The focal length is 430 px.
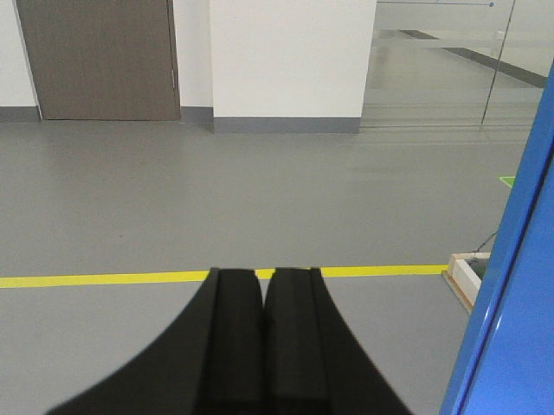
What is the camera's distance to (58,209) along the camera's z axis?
1891mm

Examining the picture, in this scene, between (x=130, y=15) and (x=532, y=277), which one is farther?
(x=130, y=15)

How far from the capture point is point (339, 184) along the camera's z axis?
2.154 meters

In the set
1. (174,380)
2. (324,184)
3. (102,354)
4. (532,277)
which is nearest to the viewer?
(174,380)

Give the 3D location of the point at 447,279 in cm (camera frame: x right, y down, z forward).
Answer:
(63.8, 31.6, 151.4)

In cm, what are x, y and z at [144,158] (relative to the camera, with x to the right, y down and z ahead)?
(-68.1, -17.4, 239.2)

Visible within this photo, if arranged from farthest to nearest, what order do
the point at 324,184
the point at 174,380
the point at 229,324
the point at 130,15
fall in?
the point at 130,15, the point at 324,184, the point at 229,324, the point at 174,380

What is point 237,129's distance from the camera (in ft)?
9.070

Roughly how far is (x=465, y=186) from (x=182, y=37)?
74.12 inches

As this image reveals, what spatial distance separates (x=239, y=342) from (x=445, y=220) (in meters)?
1.940

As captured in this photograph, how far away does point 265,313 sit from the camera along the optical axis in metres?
0.100

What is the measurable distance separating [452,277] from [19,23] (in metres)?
2.741

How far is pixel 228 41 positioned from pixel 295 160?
0.812 meters

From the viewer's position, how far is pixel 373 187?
83.91 inches

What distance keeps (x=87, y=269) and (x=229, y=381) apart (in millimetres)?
1600

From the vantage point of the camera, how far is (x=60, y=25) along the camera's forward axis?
8.636 feet

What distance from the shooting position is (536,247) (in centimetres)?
58.1

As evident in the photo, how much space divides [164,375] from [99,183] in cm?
220.1

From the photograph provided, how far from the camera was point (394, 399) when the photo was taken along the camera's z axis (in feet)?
0.252

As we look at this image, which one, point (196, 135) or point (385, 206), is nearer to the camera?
point (385, 206)

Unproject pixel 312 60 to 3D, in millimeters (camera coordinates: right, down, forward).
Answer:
(282, -784, 2602)

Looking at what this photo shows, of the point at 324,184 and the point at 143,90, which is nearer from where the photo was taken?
the point at 324,184

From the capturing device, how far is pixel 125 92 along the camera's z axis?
9.375ft
